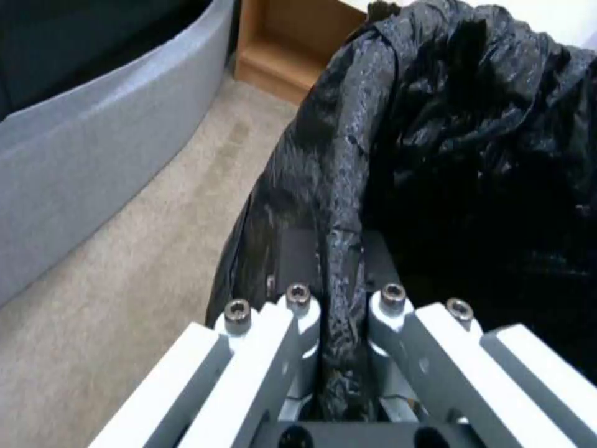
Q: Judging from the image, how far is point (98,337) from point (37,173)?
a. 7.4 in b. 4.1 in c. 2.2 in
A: a.
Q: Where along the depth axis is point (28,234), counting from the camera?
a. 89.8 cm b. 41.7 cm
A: b.
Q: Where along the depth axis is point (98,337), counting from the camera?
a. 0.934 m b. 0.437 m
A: b.
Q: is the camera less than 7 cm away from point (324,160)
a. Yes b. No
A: b.
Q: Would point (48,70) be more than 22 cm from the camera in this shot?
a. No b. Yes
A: b.
